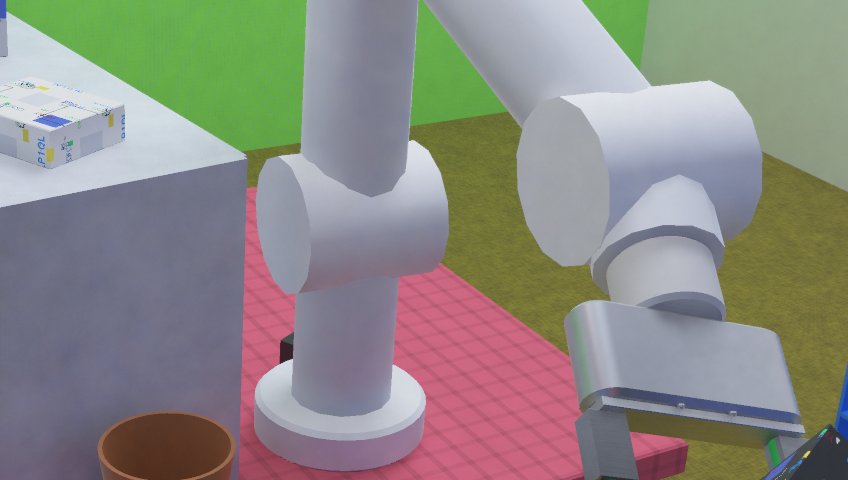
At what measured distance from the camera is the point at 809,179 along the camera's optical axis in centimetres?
417.5

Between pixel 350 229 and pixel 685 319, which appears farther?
pixel 350 229

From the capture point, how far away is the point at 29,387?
3.332 ft

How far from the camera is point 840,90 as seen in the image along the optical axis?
4.074 meters

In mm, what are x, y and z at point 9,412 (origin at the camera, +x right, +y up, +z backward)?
(-272, -113, -1013)

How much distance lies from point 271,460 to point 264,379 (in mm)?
74

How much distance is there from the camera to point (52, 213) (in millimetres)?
978

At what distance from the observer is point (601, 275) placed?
0.922m

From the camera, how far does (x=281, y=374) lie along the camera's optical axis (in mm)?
1248

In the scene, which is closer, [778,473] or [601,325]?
[778,473]

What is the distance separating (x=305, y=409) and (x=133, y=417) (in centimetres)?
17.8

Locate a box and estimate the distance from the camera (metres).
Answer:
(56, 122), 1.019 metres

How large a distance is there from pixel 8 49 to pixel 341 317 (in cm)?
35.5

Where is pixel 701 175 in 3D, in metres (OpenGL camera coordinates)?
(0.165, 0.038, -0.919)

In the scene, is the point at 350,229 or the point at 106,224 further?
the point at 350,229

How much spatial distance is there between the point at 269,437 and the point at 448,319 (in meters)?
0.290

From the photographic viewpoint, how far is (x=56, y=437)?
41.11 inches

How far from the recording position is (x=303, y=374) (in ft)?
3.913
